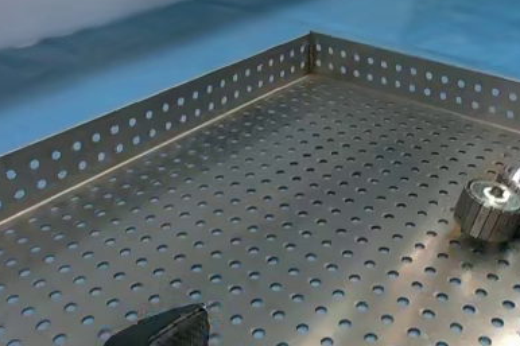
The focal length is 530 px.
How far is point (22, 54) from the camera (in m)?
0.599
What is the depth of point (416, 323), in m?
0.268
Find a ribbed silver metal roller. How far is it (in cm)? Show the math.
Pixel: (488, 210)
Endpoints: (458, 198), (519, 223)
Apparent span = √((519 − 458)² + (223 − 198)²) = 66 px
Physical span ≈ 3.7 cm
Distance from the camera = focal length × physical span ÷ apparent span = 530 × 3.7 ÷ 66 = 29.7 cm
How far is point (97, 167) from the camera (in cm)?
37.4
